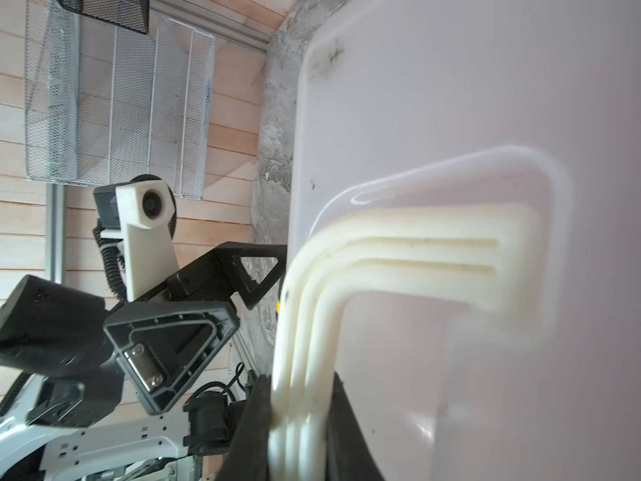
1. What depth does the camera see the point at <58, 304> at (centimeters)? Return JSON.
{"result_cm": 18.9}
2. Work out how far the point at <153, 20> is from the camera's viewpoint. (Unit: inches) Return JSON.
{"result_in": 20.4}
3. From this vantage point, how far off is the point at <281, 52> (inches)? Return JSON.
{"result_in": 22.1}
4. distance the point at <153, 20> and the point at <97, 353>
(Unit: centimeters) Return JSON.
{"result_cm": 62.8}
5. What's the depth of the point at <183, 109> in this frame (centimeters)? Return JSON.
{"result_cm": 60.1}
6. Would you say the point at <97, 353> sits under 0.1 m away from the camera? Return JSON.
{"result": false}
